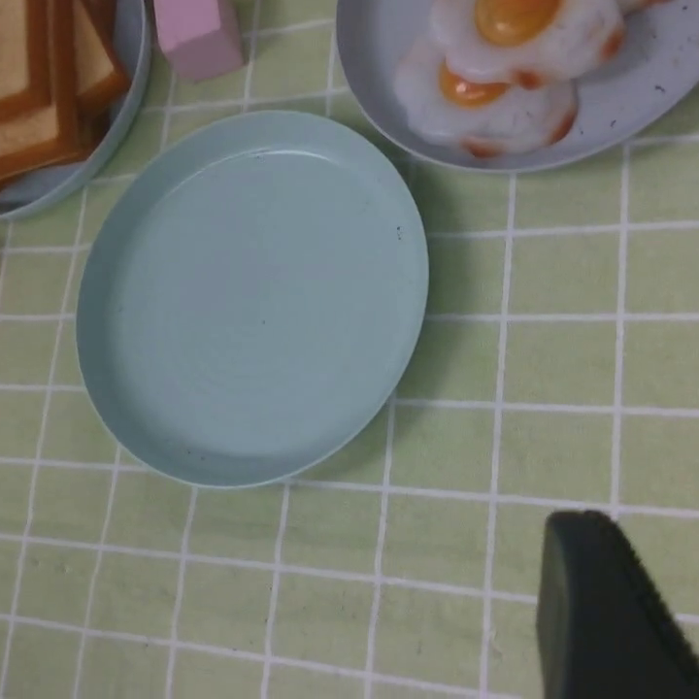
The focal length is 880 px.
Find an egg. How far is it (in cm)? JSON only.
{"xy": [495, 117], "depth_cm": 39.9}
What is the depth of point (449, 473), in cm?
37.9
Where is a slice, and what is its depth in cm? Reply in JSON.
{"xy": [8, 149], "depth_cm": 44.6}
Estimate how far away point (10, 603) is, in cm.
44.9
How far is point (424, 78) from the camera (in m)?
0.417
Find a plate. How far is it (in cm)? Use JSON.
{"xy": [249, 314], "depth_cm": 43.2}
